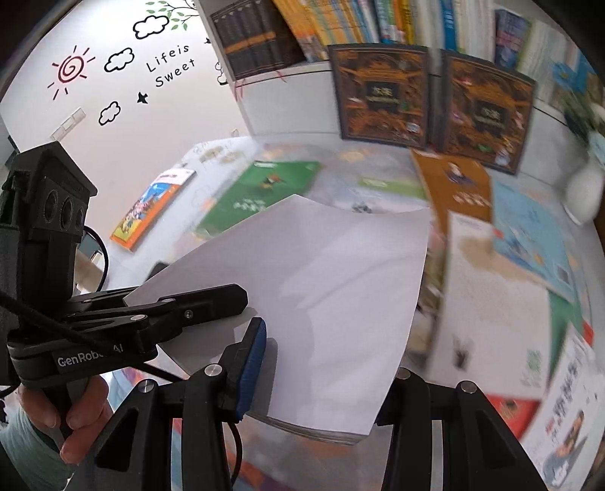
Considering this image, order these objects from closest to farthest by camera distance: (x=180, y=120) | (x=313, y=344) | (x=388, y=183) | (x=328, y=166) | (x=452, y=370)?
1. (x=313, y=344)
2. (x=452, y=370)
3. (x=388, y=183)
4. (x=328, y=166)
5. (x=180, y=120)

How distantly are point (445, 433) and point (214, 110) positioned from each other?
199.9 centimetres

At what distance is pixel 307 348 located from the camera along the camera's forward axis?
0.348ft

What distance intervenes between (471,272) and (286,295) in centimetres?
21.1

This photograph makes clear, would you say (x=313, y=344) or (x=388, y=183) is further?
(x=388, y=183)

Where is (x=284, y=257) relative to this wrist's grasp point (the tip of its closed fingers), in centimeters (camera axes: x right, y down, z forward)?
(-1.6, -4.3, 4.6)

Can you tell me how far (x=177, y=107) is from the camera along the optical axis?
1.150 metres

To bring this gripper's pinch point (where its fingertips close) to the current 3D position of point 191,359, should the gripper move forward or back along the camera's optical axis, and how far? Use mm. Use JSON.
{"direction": "back", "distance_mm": 22}

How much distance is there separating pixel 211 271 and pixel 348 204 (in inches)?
9.16

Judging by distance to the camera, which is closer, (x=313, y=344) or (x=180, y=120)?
(x=313, y=344)

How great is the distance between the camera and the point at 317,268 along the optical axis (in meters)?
0.163

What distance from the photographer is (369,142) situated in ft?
1.459

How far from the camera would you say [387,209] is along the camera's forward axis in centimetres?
30.7

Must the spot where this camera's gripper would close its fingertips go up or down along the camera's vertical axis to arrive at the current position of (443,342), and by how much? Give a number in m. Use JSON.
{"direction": "down", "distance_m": 0.038}

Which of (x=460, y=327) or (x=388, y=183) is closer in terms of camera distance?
(x=460, y=327)

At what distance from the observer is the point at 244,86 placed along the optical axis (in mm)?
454

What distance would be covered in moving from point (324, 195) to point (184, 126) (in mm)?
1531

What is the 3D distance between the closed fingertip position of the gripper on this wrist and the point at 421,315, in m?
0.147

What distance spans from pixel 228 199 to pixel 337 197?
20.9 cm

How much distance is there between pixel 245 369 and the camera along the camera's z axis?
0.076 m

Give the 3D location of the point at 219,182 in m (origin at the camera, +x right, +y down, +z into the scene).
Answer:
(-0.195, -0.187, 0.481)

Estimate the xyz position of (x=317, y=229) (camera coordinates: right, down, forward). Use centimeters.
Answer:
(1.1, -3.1, 20.3)

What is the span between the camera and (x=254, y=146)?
21.67 inches

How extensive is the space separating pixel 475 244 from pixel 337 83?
1.276ft

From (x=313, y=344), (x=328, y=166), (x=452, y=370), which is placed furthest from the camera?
(x=328, y=166)

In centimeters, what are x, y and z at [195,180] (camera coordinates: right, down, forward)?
(-28.2, -21.8, 52.7)

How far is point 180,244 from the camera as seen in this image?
15.28 inches
